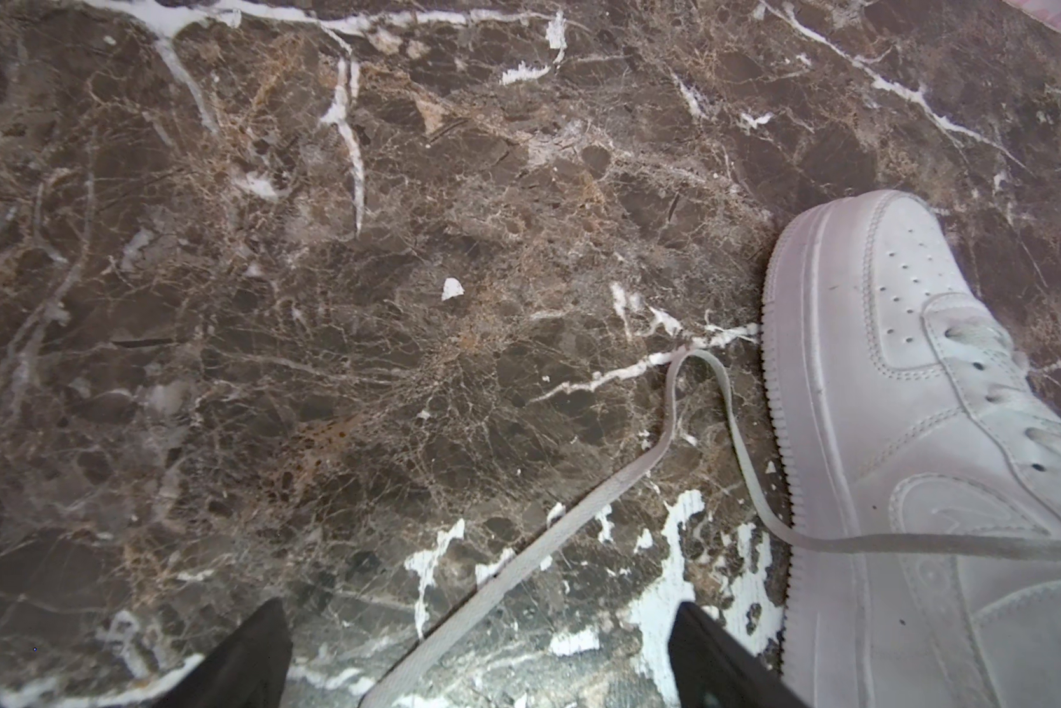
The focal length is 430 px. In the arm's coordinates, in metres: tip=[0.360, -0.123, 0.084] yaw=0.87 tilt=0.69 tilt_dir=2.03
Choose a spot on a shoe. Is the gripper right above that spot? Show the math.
Shoe: pixel (943, 654)
Where the gripper would land: (409, 555)
Offset right in the picture ≈ 0.187 m
Offset up in the picture ≈ -0.032 m
Picture right, in the arm's axes = (cos(yaw), sin(yaw)) = (cos(0.87), sin(0.87)) = (0.645, 0.764)
Picture up, in the arm's axes = (-sin(yaw), cos(yaw)) = (-0.764, 0.645)
Move = offset right × picture right + offset up × picture up = 0.187 × (0.645, 0.764) + (-0.032) × (-0.764, 0.645) = (0.145, 0.122) m
Goal = tip + move = (0.360, -0.123) + (0.145, 0.122) = (0.505, -0.001) m
Distance to move = √(0.145² + 0.122²) = 0.189 m
Lined up (within 0.02 m)? 0.189 ≥ 0.02, so no
